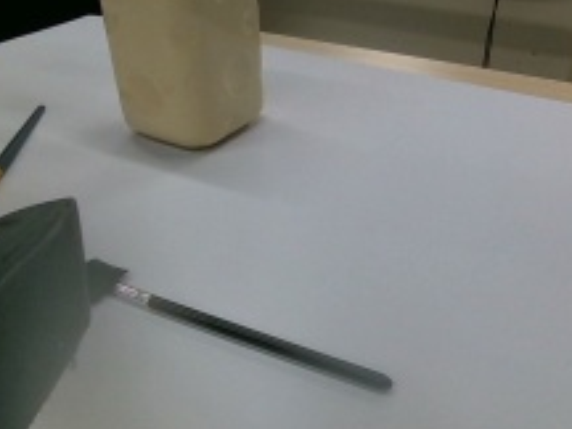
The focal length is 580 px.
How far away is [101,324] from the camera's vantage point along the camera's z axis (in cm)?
26.1

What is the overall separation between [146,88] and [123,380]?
0.682 ft

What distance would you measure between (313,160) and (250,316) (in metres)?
0.14

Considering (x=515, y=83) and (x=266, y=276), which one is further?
(x=515, y=83)

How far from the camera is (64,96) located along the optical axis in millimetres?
486

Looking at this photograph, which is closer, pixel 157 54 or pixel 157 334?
pixel 157 334

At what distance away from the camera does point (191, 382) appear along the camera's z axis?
0.23 metres

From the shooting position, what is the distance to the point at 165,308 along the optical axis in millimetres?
266

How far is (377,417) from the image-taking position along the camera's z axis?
0.698 ft

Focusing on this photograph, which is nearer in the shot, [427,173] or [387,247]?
[387,247]

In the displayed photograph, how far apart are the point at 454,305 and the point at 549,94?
0.33m

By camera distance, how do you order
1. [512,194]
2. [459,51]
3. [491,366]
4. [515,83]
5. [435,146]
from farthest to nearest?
[459,51] → [515,83] → [435,146] → [512,194] → [491,366]

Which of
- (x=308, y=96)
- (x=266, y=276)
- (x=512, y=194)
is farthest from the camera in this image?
(x=308, y=96)

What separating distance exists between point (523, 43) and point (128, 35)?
1.32 m

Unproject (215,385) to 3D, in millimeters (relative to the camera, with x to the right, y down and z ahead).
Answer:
(-27, 66, 230)

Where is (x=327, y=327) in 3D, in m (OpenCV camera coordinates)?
(0.018, 0.048, 0.251)

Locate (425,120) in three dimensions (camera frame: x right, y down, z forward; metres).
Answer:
(0.102, -0.069, 0.414)

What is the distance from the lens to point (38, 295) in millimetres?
75

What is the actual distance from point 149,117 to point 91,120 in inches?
2.99

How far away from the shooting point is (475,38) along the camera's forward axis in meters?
1.48

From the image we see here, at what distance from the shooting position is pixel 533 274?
0.889ft

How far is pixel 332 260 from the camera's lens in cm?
28.8

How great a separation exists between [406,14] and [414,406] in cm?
149.7
